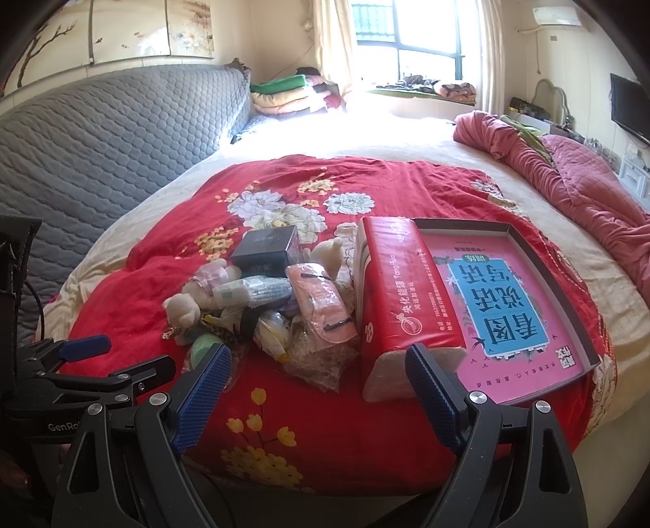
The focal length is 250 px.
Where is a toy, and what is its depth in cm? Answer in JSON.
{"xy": [328, 254], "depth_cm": 27.2}
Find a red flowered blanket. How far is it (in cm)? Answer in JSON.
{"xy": [274, 429], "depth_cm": 19.6}
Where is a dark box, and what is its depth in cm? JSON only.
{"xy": [265, 252], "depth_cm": 28.7}
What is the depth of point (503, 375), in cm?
19.7
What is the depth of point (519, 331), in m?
0.231
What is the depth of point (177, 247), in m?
0.435
